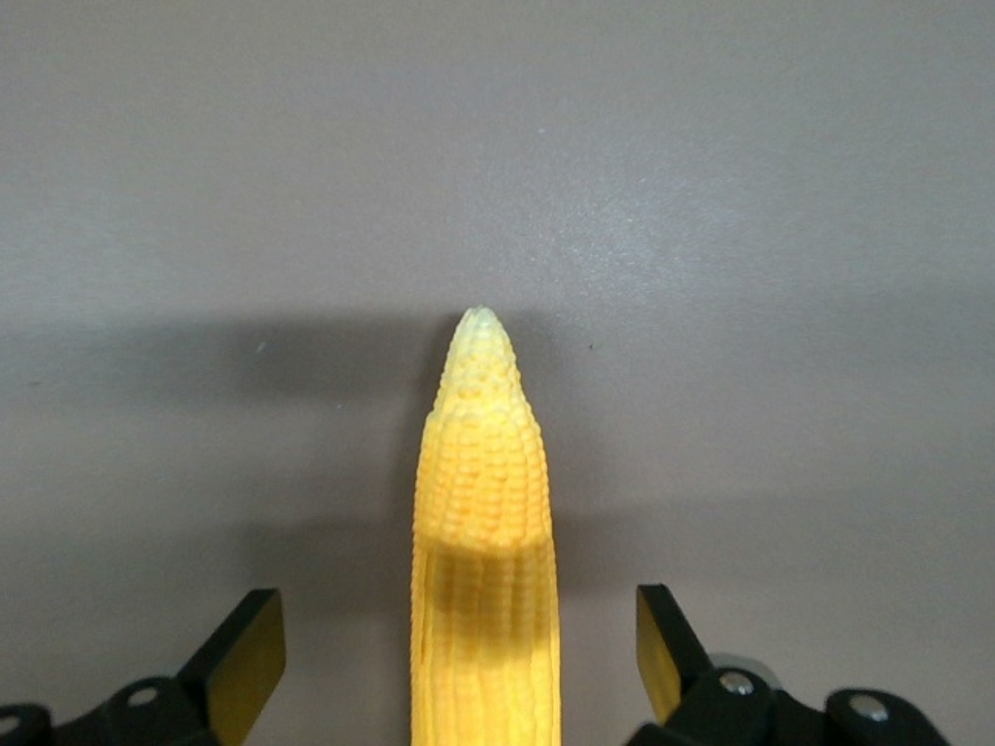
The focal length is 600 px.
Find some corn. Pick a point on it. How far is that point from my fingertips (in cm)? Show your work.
Where the fingertips would meet: pixel (461, 594), depth ≈ 16.4 cm
Corn: pixel (485, 606), depth ≈ 16.5 cm
Ahead = object depth - fingertip depth = 16.5 - 16.4 = 0.1 cm
Right of the fingertips ≈ 0.7 cm
Down from the fingertips ≈ 0.4 cm
Total distance = √(ahead² + right² + down²) = √(0.1² + 0.7² + 0.4²) = 0.8 cm
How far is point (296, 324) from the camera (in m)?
0.20
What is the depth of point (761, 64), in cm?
19.7
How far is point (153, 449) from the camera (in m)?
0.21
